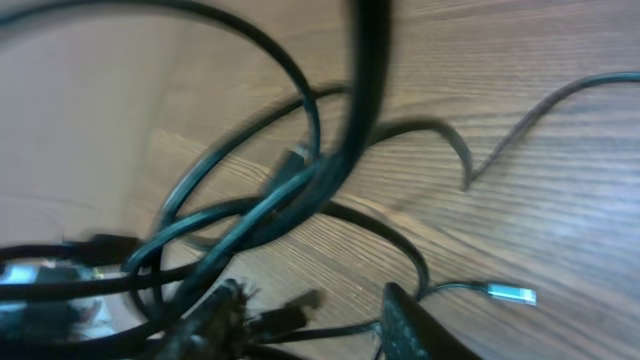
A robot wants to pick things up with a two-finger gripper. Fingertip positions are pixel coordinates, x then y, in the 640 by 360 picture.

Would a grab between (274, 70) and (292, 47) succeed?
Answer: Yes

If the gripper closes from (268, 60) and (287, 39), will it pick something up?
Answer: No

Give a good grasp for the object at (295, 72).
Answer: [[283, 76], [298, 56]]

